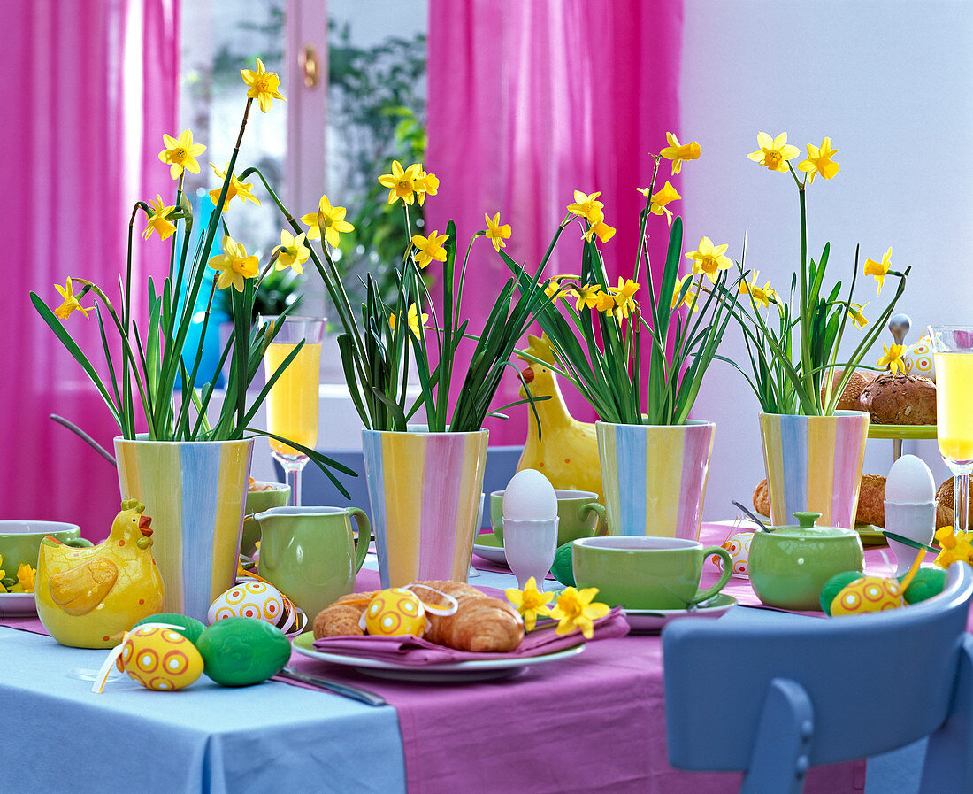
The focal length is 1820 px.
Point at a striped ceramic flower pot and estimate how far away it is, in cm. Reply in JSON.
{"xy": [188, 512], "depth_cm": 143.8}
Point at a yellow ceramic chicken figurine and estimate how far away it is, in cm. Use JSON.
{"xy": [557, 429], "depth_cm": 189.1}
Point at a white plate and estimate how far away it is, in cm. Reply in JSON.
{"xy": [432, 670], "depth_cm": 124.3}
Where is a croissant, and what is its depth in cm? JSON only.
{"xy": [446, 630], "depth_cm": 129.1}
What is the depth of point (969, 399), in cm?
174.0
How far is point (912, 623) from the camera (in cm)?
113.5
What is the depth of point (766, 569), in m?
1.505
